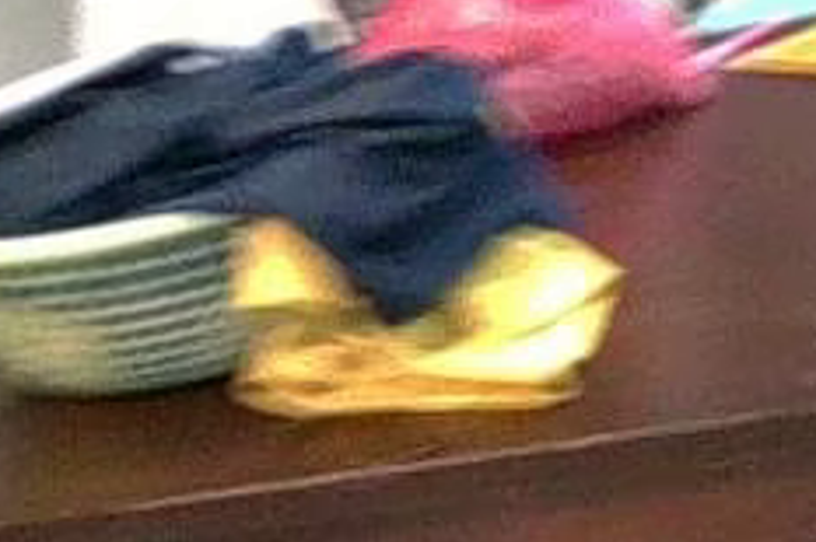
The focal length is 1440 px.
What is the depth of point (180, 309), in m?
0.584
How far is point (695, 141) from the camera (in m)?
0.824
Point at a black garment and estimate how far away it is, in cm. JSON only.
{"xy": [383, 159], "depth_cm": 56.4}
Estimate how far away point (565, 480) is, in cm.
52.6
